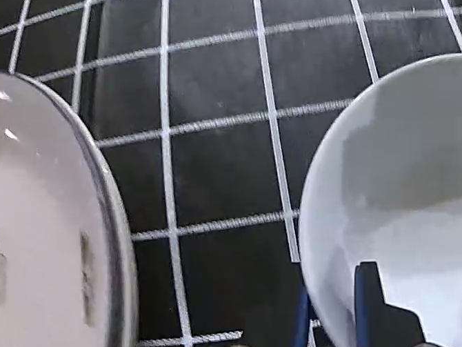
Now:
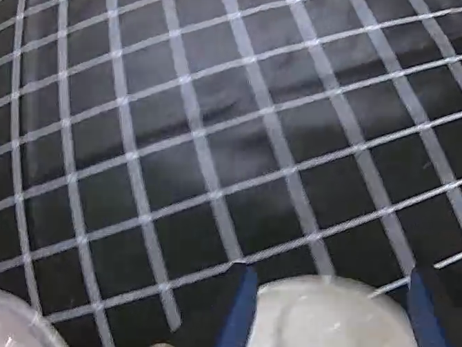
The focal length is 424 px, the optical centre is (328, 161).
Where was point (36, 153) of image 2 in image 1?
out of view
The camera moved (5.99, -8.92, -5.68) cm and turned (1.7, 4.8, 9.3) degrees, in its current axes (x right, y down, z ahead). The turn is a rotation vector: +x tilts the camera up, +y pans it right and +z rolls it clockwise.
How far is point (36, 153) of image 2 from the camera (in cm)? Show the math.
Match in image 1: out of view, so can't triangulate
Depth ≈ 26.6 cm
